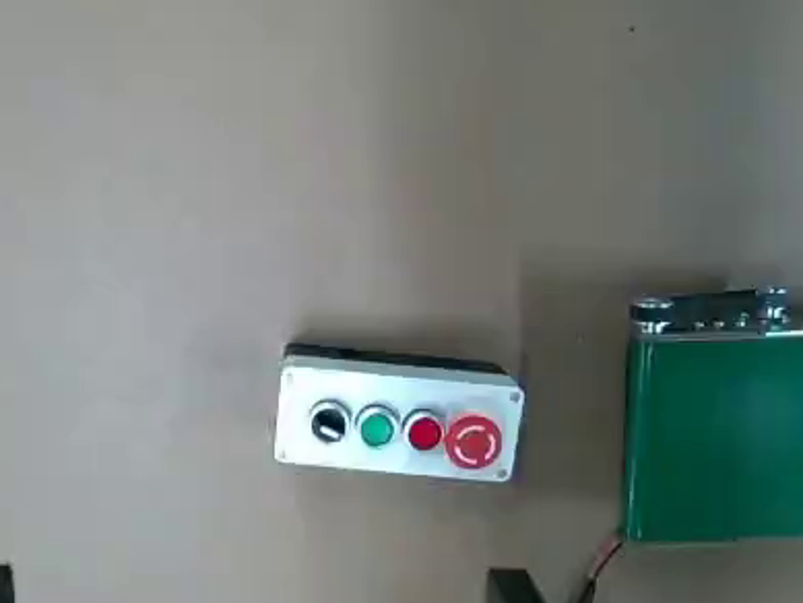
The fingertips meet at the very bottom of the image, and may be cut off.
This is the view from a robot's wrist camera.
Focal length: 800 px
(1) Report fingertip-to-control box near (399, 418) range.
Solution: 16.1 inches
